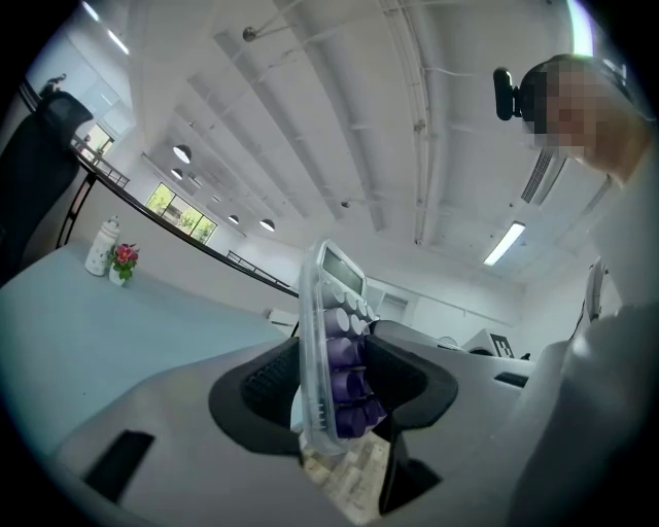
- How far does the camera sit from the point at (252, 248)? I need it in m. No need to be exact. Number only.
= 6.3
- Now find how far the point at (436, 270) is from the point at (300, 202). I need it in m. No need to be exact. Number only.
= 4.5
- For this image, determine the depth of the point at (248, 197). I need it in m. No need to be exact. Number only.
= 5.2
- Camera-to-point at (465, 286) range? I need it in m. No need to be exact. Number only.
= 2.8
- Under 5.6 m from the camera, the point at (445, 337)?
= yes
